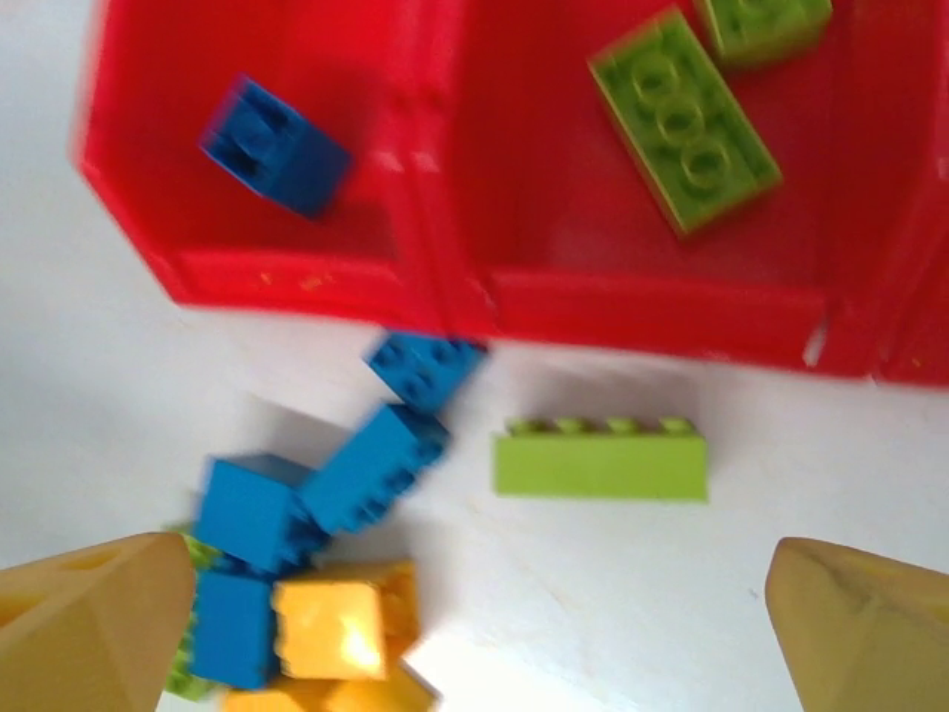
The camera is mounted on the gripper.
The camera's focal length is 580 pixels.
Suppose the blue lego at (264, 144) is slid to the left in the camera's view while the gripper stays still. Relative to the gripper, is the blue lego at (264, 144) moving toward it or away from it? Return JSON.
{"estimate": "away from it"}
Which way should the blue lego at (264, 144) slide to get closer to the centre of the photo, left or right? Return JSON.
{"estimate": "right"}
